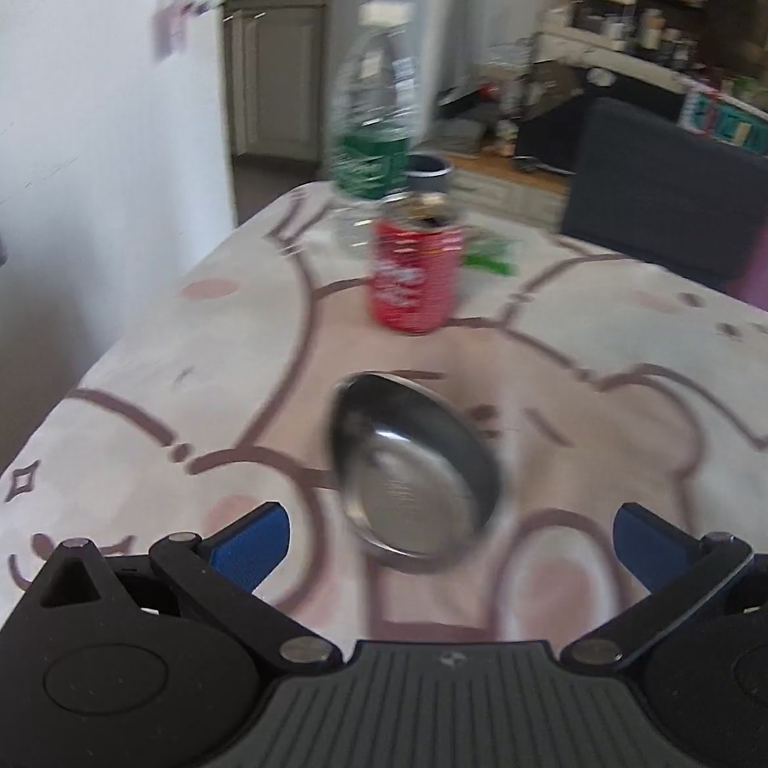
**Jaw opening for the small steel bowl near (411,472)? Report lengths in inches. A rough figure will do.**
Probably around 4 in.

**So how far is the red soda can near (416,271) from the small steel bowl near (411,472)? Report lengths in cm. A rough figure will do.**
The distance is about 14 cm.

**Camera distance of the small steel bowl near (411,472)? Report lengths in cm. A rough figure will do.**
Approximately 27 cm.

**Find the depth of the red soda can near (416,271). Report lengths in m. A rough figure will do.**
It's roughly 0.33 m from the lens.

